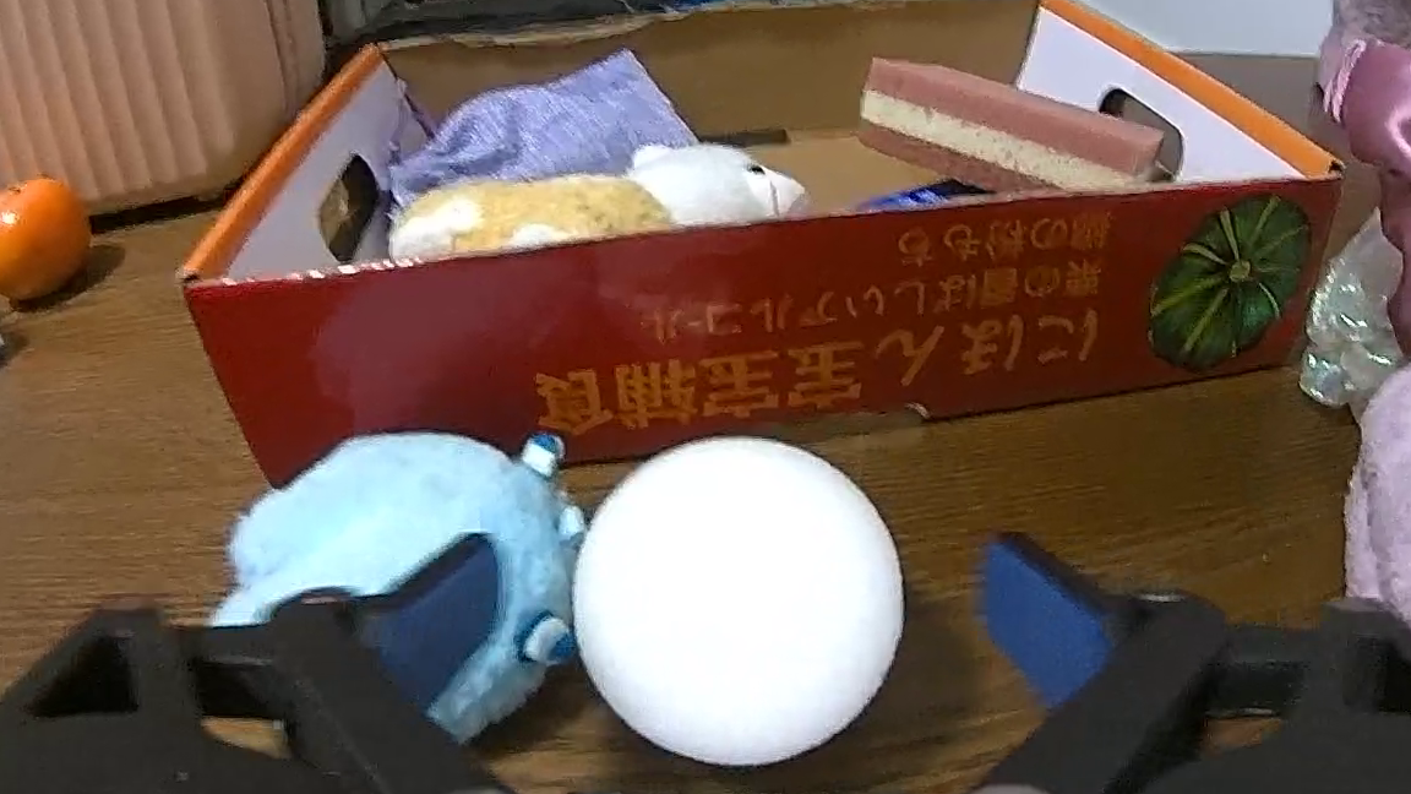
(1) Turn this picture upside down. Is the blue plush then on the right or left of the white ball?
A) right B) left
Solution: A) right
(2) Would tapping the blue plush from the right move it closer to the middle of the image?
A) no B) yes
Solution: A) no
